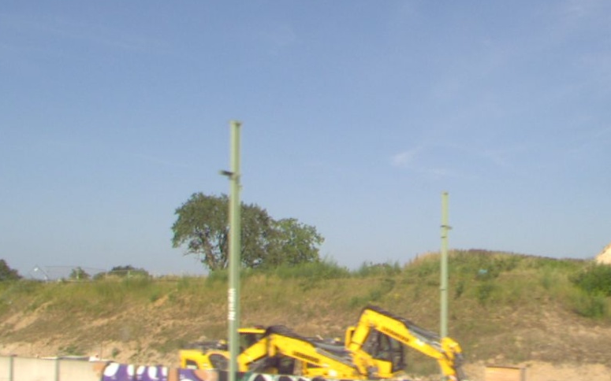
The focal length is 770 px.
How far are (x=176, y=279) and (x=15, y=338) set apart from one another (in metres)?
14.7

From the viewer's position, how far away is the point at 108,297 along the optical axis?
2540 inches

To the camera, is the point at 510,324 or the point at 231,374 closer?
the point at 231,374

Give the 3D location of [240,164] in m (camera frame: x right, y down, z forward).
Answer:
(-1.79, -0.69, 22.23)

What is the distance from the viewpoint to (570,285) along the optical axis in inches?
1837

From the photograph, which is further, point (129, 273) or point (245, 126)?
point (129, 273)

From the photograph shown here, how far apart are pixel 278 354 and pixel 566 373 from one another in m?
18.9

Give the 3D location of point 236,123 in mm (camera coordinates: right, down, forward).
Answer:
(-1902, -1776, 22211)

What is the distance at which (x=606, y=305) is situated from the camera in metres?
43.6

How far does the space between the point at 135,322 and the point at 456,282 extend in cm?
2521

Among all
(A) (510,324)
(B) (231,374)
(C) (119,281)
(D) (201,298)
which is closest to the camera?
(B) (231,374)

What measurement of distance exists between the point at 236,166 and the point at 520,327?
25.9 metres

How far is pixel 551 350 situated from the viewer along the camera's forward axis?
39658mm

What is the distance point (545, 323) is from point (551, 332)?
4.00ft

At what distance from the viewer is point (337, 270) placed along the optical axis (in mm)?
54139

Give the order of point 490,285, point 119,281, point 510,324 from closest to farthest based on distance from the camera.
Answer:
point 510,324 → point 490,285 → point 119,281

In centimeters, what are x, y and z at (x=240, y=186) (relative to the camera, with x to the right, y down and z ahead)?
(-178, -7, 2210)

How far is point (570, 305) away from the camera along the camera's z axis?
43.9 meters

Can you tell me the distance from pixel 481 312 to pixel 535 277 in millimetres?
4916

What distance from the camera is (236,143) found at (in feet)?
72.8

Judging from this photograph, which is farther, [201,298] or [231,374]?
[201,298]

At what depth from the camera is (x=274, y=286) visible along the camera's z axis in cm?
5615

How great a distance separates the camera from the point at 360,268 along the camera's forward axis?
53.0 metres
